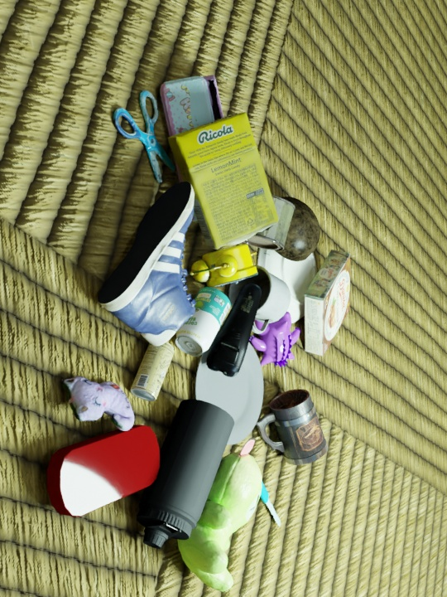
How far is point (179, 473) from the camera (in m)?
1.02
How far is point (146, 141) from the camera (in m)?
1.09
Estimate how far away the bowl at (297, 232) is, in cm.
133.6
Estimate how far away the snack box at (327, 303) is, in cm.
142.3
